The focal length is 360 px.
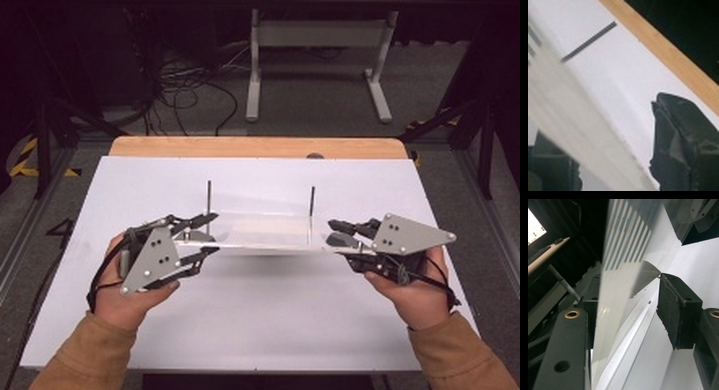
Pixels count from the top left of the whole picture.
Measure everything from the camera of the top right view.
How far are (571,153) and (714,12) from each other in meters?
1.70

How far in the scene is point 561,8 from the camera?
0.58 meters

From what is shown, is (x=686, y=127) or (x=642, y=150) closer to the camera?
(x=686, y=127)

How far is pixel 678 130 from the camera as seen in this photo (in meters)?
0.09

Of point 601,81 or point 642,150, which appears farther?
point 601,81

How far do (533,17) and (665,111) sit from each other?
0.46 m

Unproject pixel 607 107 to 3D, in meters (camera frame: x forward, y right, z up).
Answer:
(0.423, -0.019, -0.015)

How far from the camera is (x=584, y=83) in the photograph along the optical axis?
44.4 cm

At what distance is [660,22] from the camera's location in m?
1.72

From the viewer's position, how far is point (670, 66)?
594mm

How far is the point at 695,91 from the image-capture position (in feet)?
1.84

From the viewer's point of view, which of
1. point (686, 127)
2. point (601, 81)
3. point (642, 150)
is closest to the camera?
point (686, 127)

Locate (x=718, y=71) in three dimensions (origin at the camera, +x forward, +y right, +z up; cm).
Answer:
(188.1, 47.5, 12.0)

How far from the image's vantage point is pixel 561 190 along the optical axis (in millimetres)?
75

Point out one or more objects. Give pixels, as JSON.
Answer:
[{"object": "sheet", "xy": [566, 107]}]

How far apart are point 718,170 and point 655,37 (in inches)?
23.59

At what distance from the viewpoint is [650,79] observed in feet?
1.67

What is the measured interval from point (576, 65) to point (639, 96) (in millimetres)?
91
